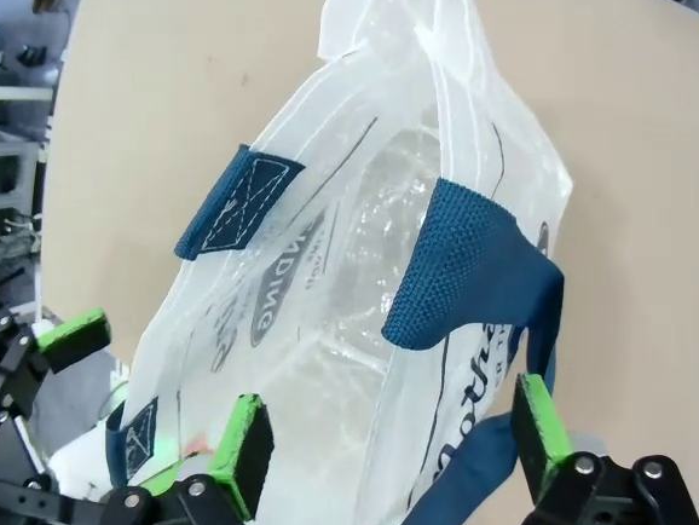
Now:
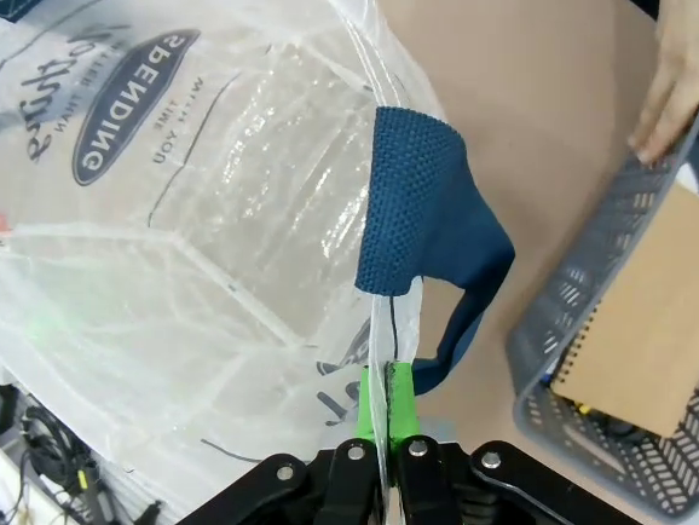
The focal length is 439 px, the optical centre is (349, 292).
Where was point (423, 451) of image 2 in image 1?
on the gripper
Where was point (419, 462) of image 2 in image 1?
on the gripper
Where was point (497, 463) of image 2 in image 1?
on the gripper
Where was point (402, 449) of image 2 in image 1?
on the gripper
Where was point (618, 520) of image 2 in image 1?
on the gripper
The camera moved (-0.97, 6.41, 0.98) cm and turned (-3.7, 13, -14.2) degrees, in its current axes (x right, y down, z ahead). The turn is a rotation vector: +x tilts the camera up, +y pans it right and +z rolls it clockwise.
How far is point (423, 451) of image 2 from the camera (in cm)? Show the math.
In image 1: it moves with the camera, so can't triangulate
Depth ≈ 10.2 cm
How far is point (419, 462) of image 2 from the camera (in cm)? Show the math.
In image 1: it moves with the camera, so can't triangulate
Depth ≈ 9.8 cm
